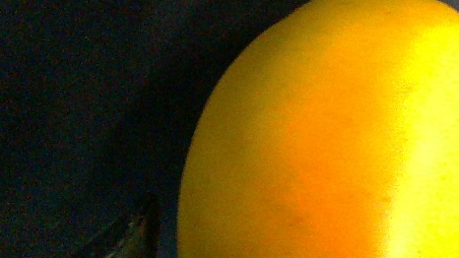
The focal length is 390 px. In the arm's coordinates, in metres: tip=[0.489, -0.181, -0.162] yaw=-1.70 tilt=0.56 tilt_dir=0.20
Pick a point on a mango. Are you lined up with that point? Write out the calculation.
Mango: pixel (348, 166)
Spot straight below the gripper: (299, 209)
Offset right in the image ≈ 0.011 m
Offset up in the image ≈ 0.015 m
Image right, in the arm's axes = (cos(yaw), sin(yaw)) = (cos(-1.70), sin(-1.70)) = (-0.129, -0.992)
Image up, in the arm's axes = (-sin(yaw), cos(yaw)) = (0.992, -0.129)
Move = offset right · image right + offset up · image up = 0.011 · (-0.129, -0.992) + 0.015 · (0.992, -0.129) = (0.013, -0.013) m
Goal = tip + move = (0.489, -0.181) + (0.013, -0.013) = (0.502, -0.194) m
Length of the move = √(0.013² + (-0.013)²) = 0.018 m
Lined up (within 0.02 m)? 0.018 < 0.02, so yes
